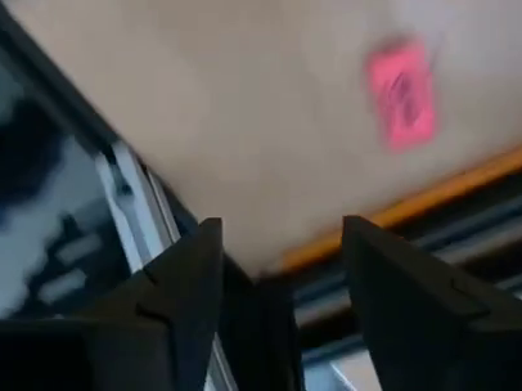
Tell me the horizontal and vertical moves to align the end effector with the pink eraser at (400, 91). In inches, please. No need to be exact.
right by 2, then up by 1
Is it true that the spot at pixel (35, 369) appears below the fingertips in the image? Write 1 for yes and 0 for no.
1
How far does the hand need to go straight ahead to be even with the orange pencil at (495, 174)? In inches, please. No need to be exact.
4
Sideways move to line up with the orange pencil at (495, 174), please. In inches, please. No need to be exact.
right by 5
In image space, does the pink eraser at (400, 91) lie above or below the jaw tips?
above
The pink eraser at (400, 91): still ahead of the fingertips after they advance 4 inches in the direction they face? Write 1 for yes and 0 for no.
0
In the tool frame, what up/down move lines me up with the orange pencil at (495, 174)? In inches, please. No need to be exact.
down by 1
